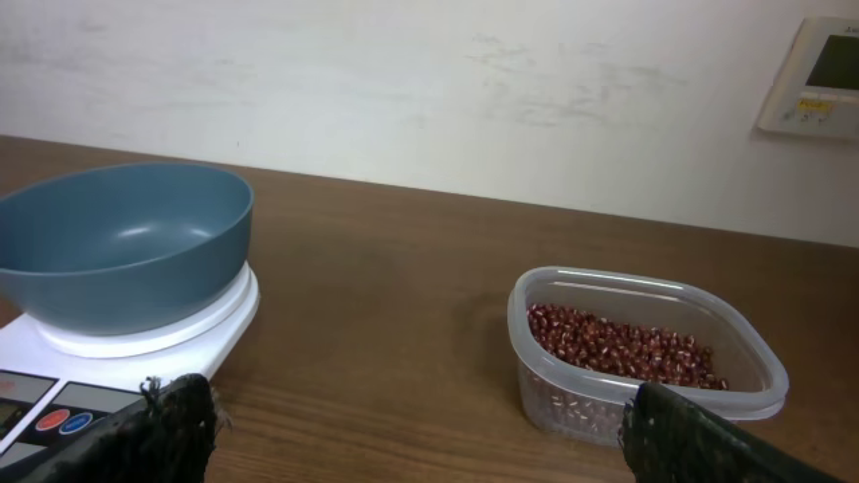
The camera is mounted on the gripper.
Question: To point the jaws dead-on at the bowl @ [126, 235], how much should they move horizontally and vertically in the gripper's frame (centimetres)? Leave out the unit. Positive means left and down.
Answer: [+25.5, +7.7]

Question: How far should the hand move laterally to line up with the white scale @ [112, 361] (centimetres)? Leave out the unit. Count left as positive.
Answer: +20.6

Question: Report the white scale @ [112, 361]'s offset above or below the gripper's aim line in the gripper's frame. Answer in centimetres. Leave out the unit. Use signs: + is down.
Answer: +11.8

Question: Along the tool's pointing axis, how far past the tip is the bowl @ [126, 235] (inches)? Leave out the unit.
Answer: 10.3

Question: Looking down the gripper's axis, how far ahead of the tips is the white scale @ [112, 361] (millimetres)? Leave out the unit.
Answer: 150

